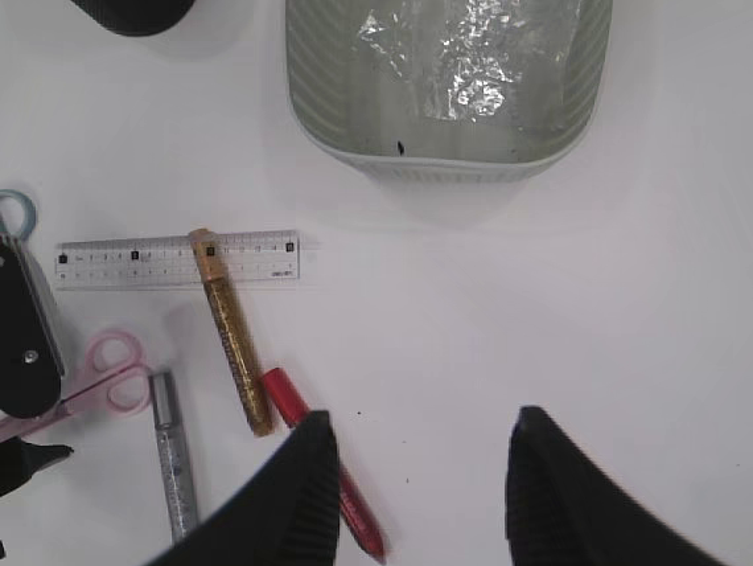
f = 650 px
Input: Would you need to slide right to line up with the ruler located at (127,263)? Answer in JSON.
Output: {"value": false}
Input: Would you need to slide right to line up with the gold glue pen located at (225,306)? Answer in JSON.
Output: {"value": false}
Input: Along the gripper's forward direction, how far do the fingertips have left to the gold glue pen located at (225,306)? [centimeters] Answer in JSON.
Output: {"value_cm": 25.3}
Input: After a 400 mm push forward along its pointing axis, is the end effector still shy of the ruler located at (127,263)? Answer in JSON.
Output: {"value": false}
